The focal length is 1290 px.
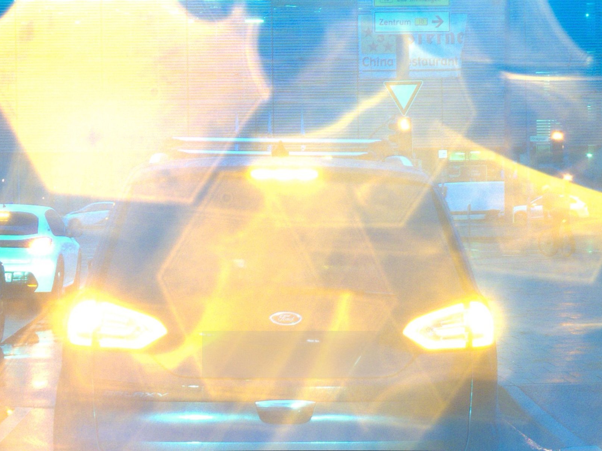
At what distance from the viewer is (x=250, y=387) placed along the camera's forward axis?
15.4ft

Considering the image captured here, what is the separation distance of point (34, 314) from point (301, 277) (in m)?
13.6

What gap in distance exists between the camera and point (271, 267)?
15.5 ft

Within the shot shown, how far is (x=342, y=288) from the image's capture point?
475 cm

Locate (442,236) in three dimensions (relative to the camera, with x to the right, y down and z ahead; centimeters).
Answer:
(53, 4, 487)

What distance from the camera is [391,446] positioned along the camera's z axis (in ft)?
15.3

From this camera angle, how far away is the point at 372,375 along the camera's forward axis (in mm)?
4706

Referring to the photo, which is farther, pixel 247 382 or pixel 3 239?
pixel 3 239

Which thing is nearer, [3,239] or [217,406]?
[217,406]

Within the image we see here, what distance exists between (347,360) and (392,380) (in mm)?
178

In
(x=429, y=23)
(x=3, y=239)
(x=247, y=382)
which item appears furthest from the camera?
(x=429, y=23)

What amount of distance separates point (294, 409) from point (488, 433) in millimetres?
724

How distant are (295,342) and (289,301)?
0.15 meters

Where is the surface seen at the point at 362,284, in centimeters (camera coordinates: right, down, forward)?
(23, 22, 476)

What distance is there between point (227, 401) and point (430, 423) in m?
0.75

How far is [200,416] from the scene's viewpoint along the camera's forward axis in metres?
4.70

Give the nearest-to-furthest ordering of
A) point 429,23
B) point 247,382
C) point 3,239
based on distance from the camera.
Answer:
1. point 247,382
2. point 3,239
3. point 429,23

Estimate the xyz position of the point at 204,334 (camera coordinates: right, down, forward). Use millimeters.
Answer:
(-354, 398, 4745)

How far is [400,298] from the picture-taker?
15.5 feet

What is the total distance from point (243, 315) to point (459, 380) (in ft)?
2.71

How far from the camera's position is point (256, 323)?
471 cm

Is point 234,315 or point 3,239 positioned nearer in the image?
point 234,315

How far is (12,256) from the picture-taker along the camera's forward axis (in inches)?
701
